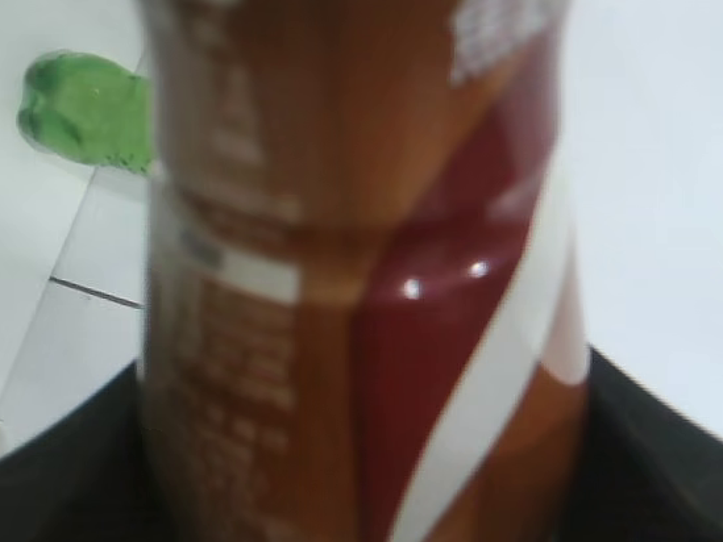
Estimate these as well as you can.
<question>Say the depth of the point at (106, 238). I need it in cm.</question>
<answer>Close to 47.8 cm.</answer>
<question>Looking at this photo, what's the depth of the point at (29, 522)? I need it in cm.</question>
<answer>About 6.5 cm.</answer>
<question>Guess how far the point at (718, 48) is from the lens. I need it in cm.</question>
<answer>Its depth is about 51.9 cm.</answer>
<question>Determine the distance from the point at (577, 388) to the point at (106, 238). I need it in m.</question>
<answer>Just about 0.445 m.</answer>
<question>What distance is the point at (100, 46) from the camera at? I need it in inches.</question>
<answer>About 16.5 in from the camera.</answer>
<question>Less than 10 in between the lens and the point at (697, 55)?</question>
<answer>No.</answer>
